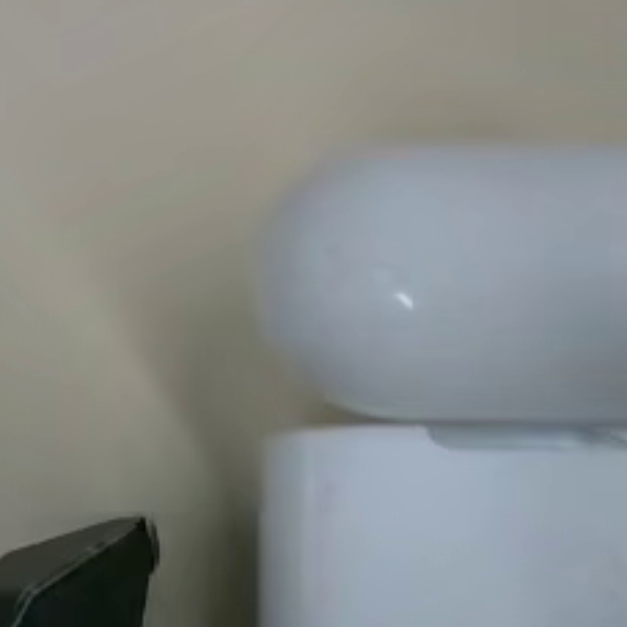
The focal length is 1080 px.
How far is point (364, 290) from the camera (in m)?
0.078
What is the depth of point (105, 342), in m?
0.107
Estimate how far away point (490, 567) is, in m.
0.085
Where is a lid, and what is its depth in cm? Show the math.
Pixel: (573, 287)
Opposite edges: (593, 421), (596, 149)
Size in pixels = sqrt((596 - 593)**2 + (421 - 149)**2) = 272 px
Real size ~ 2.0 cm
Depth = focal length * real size / size in pixels = 1080 * 2.0 / 272 = 7.9 cm
